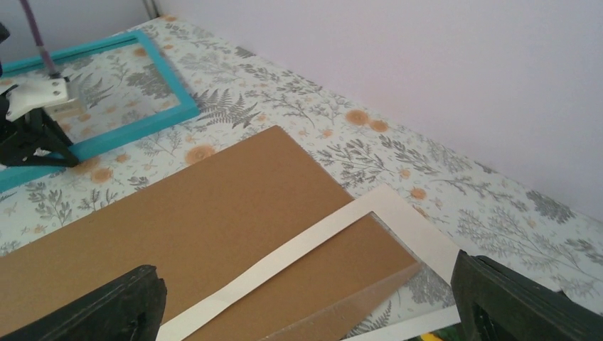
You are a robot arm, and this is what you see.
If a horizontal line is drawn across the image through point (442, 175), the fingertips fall below it.
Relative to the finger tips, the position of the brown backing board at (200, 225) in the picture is higher.
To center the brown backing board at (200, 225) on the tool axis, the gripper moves 5.4 inches left and 6.0 inches down.
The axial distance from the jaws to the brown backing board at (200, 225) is 9.6 inches.
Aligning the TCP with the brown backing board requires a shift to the left.
